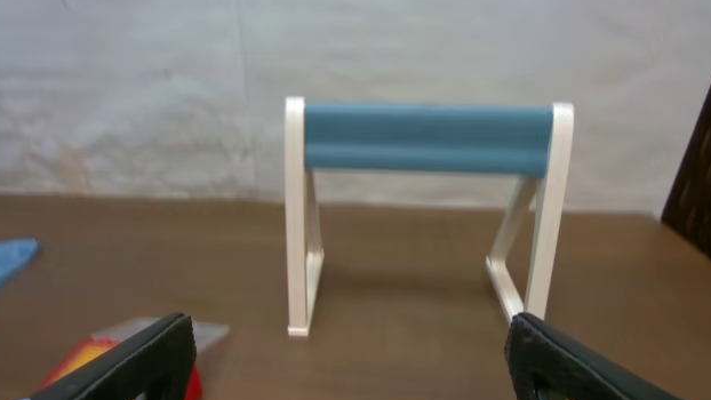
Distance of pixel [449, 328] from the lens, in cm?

48.4 cm.

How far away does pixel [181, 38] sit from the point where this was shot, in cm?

Close to 63.4 cm.

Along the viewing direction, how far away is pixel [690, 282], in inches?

22.3 in or so.

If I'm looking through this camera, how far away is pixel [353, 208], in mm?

Maybe 743 mm.

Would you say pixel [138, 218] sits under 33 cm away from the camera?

no

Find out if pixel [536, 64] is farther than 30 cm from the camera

yes

